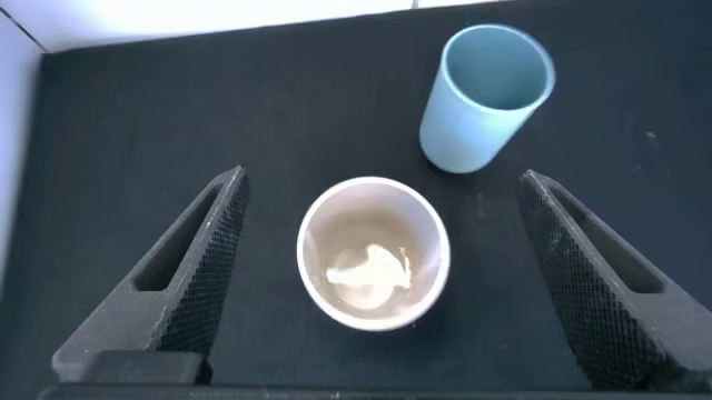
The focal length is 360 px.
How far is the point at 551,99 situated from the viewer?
33.1 cm

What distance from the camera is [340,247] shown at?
27.0cm

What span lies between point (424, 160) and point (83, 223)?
0.949 ft

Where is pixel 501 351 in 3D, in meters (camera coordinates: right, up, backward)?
(0.110, -0.110, -0.257)

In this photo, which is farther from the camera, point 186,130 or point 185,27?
point 185,27

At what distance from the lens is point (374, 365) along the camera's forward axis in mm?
255

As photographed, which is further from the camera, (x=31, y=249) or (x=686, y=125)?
(x=686, y=125)

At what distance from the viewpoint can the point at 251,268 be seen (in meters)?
0.280

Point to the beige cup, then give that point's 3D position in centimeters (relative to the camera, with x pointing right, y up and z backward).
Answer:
[373,255], at (1.8, -4.3, -27.3)

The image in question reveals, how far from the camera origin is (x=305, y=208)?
29.7 centimetres

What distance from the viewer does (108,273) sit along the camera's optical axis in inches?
10.92

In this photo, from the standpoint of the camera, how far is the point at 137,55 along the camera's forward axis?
0.364m

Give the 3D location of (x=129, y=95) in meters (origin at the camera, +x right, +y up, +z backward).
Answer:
(-0.212, 0.100, -0.344)

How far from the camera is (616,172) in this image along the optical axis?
30.3 cm

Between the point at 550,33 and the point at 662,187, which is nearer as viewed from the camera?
the point at 662,187

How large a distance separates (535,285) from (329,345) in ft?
0.533

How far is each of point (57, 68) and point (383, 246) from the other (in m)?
0.370

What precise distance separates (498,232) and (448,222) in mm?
40
